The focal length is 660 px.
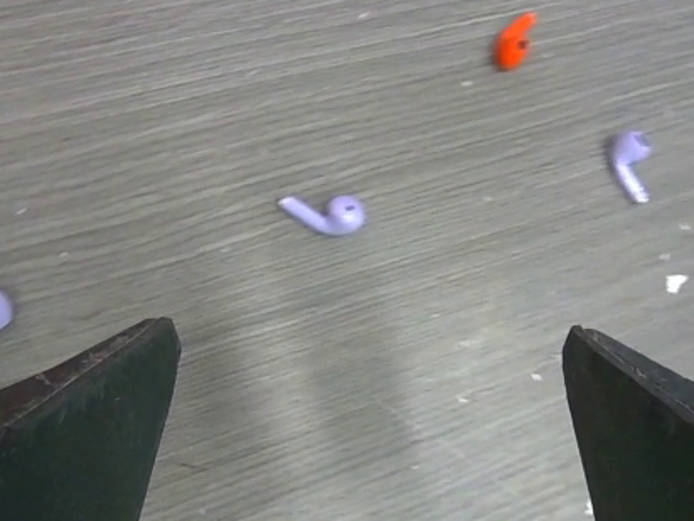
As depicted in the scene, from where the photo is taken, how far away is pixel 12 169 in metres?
0.249

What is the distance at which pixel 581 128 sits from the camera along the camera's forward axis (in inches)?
11.73

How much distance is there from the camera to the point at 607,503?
0.119 metres

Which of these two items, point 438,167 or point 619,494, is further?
point 438,167

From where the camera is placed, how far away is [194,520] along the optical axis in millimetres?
240

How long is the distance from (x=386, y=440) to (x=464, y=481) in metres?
0.036

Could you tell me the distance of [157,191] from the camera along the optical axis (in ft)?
0.846

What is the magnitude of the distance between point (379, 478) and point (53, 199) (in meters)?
0.162

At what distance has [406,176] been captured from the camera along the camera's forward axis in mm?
278

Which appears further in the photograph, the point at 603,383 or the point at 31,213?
the point at 31,213

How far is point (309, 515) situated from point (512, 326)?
4.38 inches

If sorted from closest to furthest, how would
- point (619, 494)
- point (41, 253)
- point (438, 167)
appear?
point (619, 494)
point (41, 253)
point (438, 167)

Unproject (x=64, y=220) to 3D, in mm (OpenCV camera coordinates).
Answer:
(-105, -15, 250)

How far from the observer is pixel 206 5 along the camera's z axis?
27.5 centimetres

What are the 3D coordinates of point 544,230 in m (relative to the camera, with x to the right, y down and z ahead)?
(0.087, -0.013, 0.285)

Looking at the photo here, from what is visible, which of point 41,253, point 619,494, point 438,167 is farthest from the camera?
point 438,167

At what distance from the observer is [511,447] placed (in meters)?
0.266

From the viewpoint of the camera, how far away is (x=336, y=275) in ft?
0.869

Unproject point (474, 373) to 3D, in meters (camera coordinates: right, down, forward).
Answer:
(0.052, 0.046, 0.268)

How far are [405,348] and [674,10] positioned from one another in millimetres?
219

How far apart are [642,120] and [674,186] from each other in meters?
0.034

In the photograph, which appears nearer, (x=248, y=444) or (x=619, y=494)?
(x=619, y=494)

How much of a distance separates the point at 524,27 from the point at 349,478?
0.686ft
